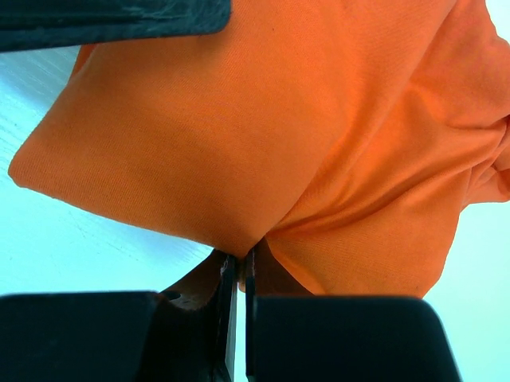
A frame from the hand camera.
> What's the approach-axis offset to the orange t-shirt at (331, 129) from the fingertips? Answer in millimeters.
29 mm
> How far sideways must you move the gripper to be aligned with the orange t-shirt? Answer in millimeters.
right by 38 mm
